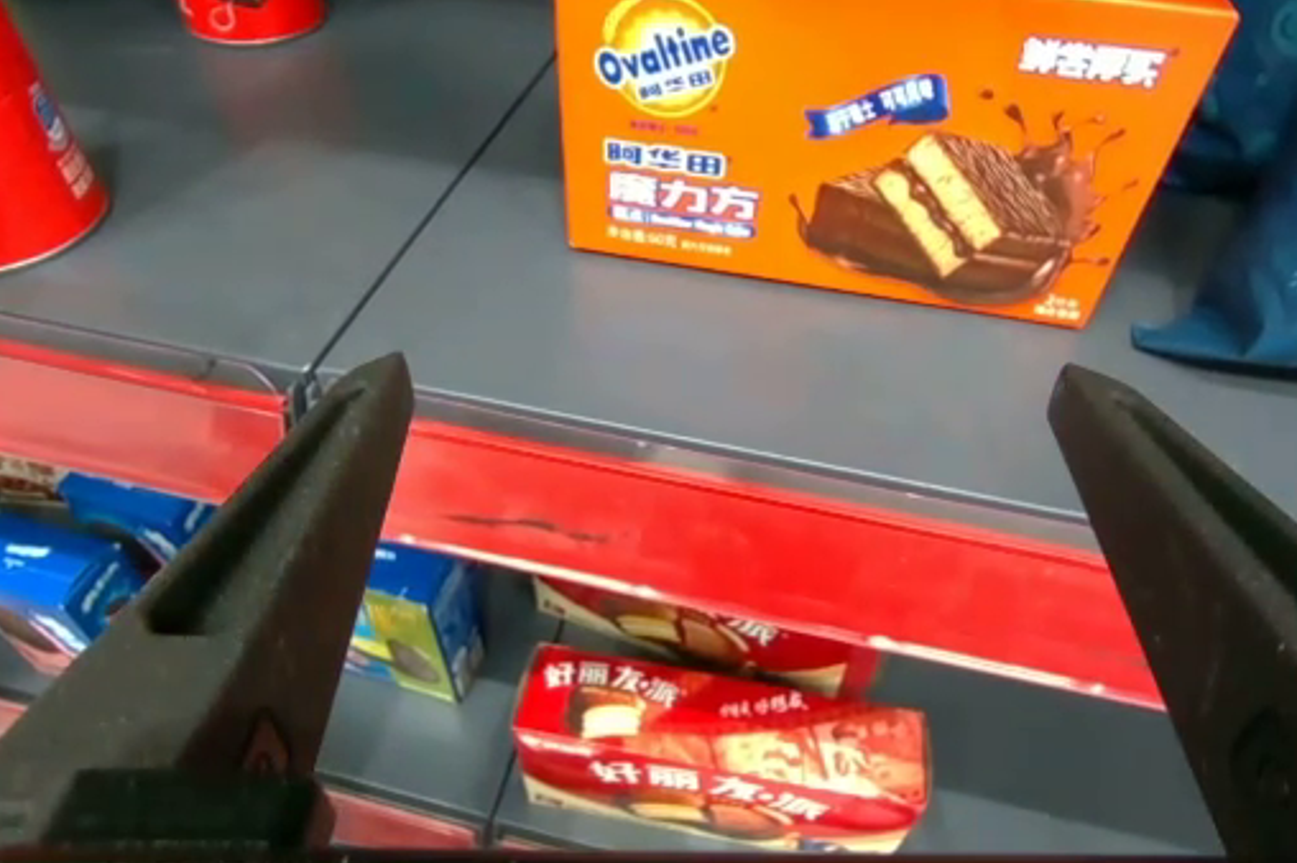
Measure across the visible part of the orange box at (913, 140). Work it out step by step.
Real size ≈ 17.9 cm
Opposite edges: (562, 140), (1178, 140)
Apparent size = 1178 - 562 = 616 px
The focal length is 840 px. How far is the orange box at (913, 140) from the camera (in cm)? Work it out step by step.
Depth = focal length · real size / apparent size = 840 · 17.9 / 616 = 24.4 cm
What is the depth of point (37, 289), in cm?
27.9
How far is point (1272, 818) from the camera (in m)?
0.08
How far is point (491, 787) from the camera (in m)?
0.55
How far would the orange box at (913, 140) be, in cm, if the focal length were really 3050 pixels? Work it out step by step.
Depth = focal length · real size / apparent size = 3050 · 17.9 / 616 = 88.6 cm
